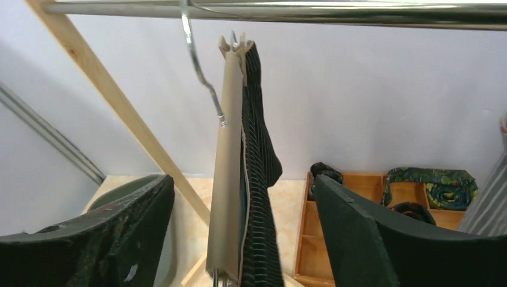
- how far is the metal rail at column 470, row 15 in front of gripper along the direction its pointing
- That'd be 0.016 m.
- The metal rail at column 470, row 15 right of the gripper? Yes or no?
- yes
